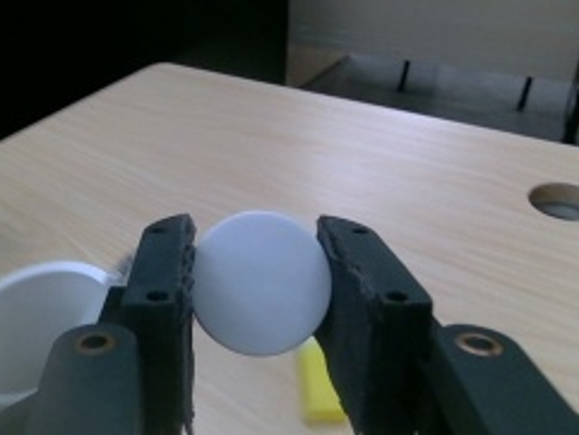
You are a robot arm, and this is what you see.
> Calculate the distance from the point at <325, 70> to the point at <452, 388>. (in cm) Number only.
241.8
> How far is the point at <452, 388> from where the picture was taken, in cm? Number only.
6.5
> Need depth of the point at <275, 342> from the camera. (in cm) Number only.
9.3
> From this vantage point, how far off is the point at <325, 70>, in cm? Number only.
238.5
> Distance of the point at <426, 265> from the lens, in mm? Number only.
383
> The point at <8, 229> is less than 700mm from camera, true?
Yep
